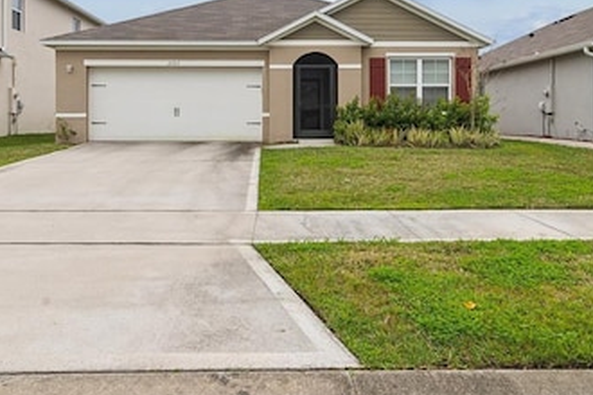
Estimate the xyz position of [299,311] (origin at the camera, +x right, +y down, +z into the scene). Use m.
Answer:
(0.02, 0.78, 4.53)

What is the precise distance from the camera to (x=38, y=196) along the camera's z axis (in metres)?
9.09

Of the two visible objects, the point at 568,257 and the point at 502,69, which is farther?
the point at 502,69

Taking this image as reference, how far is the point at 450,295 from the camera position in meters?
4.66

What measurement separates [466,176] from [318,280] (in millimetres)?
6379

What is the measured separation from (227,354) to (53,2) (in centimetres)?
2577

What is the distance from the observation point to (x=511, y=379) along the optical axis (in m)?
3.54

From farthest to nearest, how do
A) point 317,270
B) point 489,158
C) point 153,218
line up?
point 489,158 > point 153,218 > point 317,270

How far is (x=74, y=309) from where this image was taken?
4550 mm

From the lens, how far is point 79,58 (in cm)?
1791

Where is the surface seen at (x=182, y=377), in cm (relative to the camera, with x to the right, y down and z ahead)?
(-63, 98, 359)

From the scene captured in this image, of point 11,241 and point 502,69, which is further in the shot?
point 502,69

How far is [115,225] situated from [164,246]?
48.1 inches

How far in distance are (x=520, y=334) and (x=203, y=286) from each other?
7.79 ft

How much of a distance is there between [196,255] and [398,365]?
2808 millimetres

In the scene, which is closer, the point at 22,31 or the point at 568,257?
the point at 568,257

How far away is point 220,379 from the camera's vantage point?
141 inches

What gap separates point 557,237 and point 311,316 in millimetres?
3345

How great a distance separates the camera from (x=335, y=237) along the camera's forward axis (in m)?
6.61

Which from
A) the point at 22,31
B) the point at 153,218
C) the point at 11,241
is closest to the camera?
the point at 11,241

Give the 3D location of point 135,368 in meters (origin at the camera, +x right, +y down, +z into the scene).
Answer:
(-0.91, 0.95, 3.67)

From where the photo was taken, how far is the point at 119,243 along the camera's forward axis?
21.1ft

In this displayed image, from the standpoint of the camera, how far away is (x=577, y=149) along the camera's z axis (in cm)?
1609
